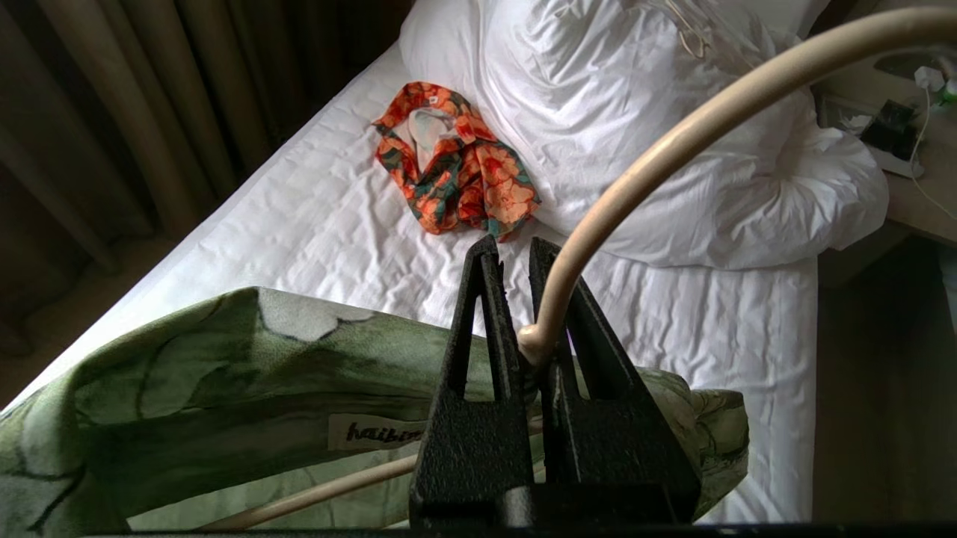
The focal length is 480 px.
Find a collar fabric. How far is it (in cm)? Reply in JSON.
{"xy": [473, 189], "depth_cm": 94.0}
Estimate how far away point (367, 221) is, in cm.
97.3
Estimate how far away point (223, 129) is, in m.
1.643
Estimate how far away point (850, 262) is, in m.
1.524
